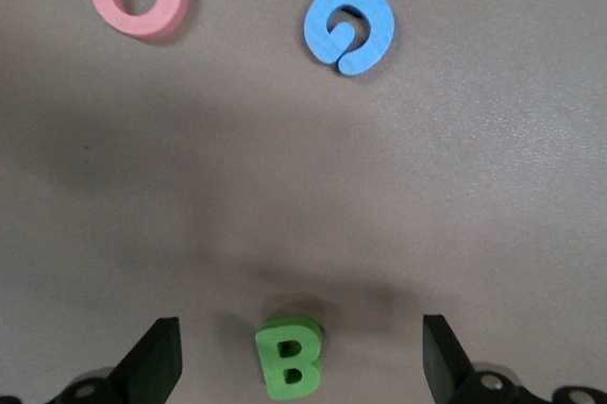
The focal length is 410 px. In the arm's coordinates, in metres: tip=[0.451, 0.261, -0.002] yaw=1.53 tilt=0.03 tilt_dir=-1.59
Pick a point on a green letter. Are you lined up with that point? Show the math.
Green letter: at (289, 341)
Spot straight below the gripper: (301, 323)
Offset right in the picture ~ -0.005 m
Offset up in the picture ~ -0.008 m
Picture right, in the arm's axes = (cos(yaw), sin(yaw)) = (cos(1.53), sin(1.53)) = (0.041, 0.999)
Picture up, in the arm's axes = (-sin(yaw), cos(yaw)) = (-0.999, 0.041)
Move = offset right * picture right + offset up * picture up = -0.005 * (0.041, 0.999) + (-0.008) * (-0.999, 0.041) = (0.008, -0.005) m
Target = tip + move = (0.451, 0.261) + (0.008, -0.005) = (0.459, 0.256) m
Length of the move = sqrt(0.008**2 + (-0.005)**2) = 0.009 m
Lined up (within 0.02 m)? 0.009 < 0.02, so yes
